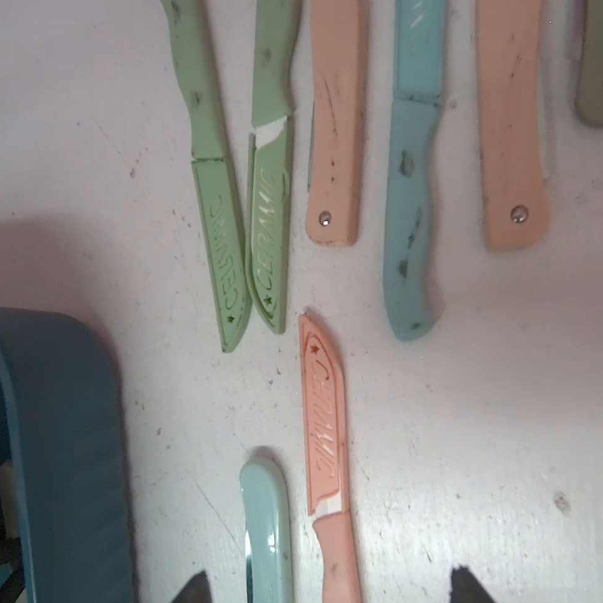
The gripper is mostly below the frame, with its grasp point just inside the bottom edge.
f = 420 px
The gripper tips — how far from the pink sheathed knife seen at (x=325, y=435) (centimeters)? Around 10.1 centimeters
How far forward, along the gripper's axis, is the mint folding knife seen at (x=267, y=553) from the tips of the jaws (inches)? Around 3.2 inches
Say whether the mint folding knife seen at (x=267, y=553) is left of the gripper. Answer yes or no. Yes
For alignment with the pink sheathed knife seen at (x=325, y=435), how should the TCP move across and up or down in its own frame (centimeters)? Left 0.7 centimeters; down 2.9 centimeters
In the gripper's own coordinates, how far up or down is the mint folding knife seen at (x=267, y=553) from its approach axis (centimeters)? Down 8.5 centimeters
